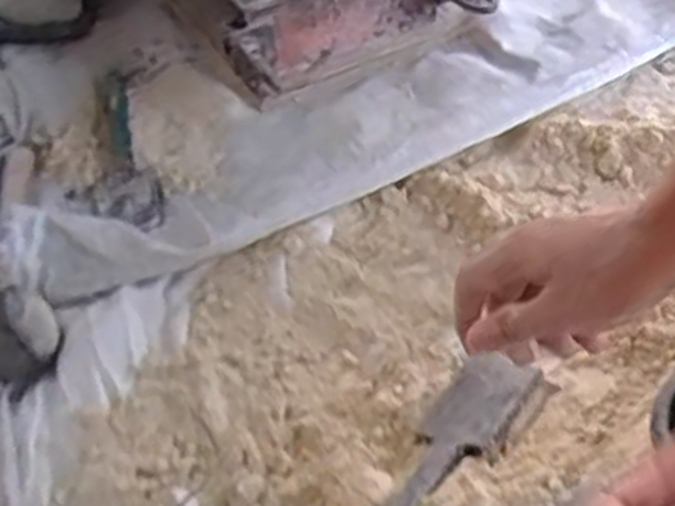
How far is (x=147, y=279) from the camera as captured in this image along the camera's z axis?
83.9cm

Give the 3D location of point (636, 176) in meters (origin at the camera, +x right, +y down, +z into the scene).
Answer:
(0.277, -0.072, 0.847)

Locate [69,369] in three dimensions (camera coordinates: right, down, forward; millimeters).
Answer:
(-191, 87, 776)

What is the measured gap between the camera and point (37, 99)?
1.011m

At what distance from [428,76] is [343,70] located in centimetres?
9.4

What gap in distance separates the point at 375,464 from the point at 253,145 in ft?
1.250

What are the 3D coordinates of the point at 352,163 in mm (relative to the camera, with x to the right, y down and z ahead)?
(18, -82, 886)

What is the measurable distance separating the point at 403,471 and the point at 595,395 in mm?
152

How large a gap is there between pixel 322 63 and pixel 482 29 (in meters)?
0.185

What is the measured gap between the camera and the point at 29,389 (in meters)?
0.767

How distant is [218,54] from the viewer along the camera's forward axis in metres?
1.011

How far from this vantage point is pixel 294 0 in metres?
0.951

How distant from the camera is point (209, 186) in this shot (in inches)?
36.21

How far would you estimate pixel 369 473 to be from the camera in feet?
2.198

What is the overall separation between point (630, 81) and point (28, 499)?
651 millimetres

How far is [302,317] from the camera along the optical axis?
808 millimetres

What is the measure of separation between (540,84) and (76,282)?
1.538ft

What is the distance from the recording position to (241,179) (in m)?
0.919
